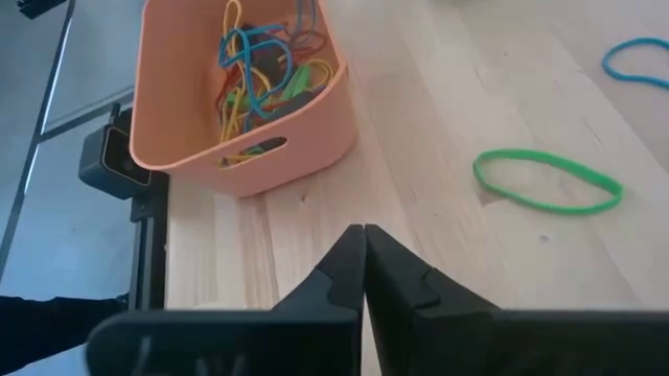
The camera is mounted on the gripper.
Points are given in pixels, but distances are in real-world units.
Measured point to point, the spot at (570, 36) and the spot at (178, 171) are 27.4cm apart.
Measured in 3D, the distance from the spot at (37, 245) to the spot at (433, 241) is 195.8cm.
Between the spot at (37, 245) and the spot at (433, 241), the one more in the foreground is the spot at (433, 241).
